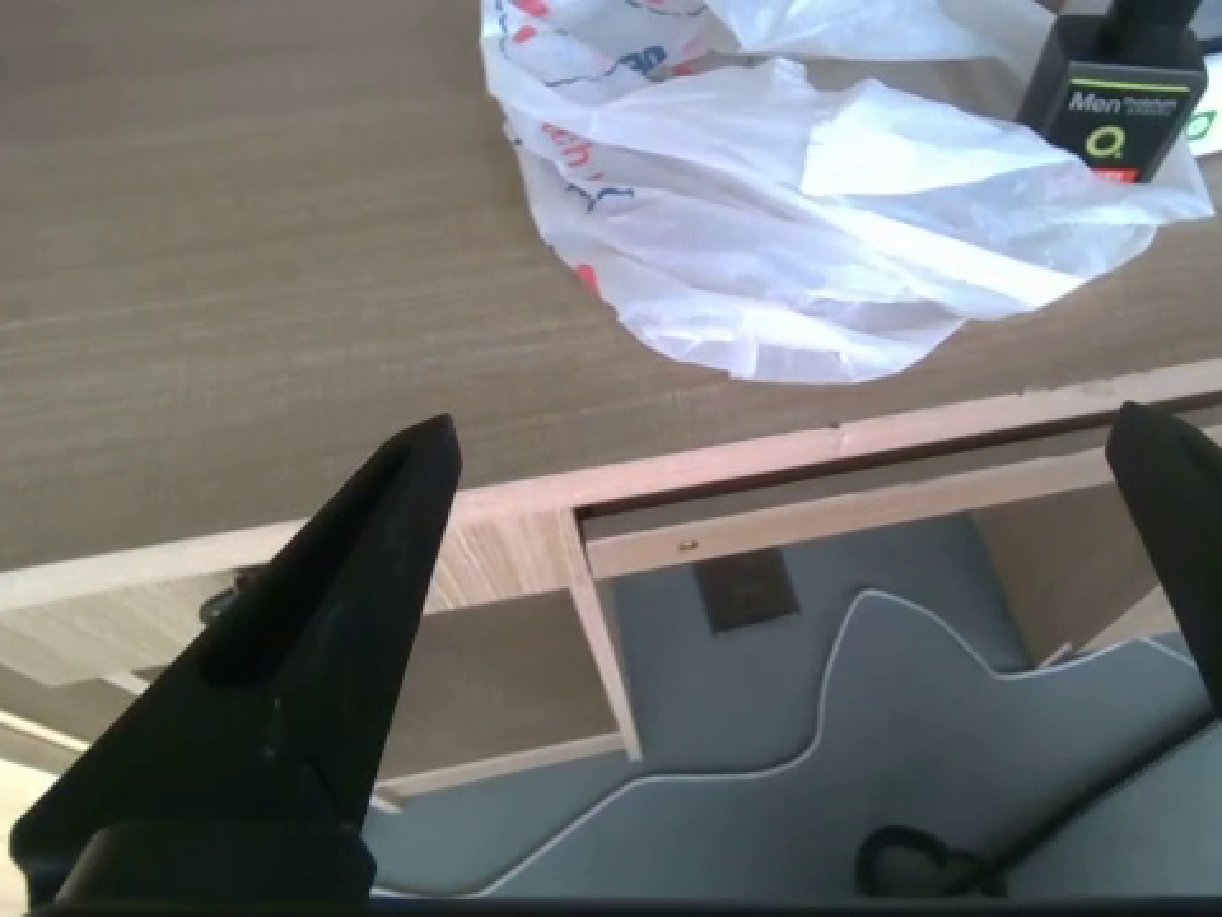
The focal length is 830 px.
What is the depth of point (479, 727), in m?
0.846
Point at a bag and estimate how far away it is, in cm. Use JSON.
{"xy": [795, 212], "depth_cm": 34.0}
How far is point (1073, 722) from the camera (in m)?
1.030
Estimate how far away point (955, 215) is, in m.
0.348
